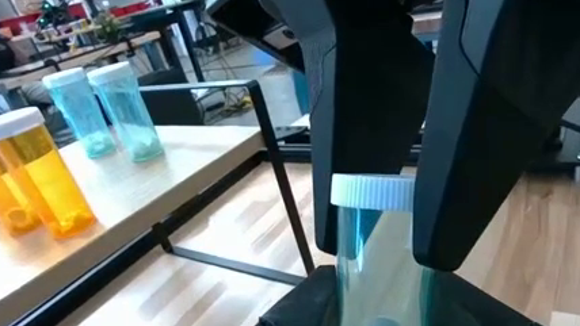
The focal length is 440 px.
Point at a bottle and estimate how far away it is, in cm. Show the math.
Pixel: (15, 133)
Opposite edges: (4, 115), (67, 236)
Size in pixels = sqrt((67 - 4)^2 + (236 - 115)^2) = 136 px
True size ≈ 6.4 cm
Depth = focal length * true size / size in pixels = 440 * 6.4 / 136 = 20.7 cm
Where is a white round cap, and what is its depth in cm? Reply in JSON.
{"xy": [370, 192], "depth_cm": 8.7}
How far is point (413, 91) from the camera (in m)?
0.14
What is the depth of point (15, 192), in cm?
23.9
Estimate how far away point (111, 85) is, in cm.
28.2
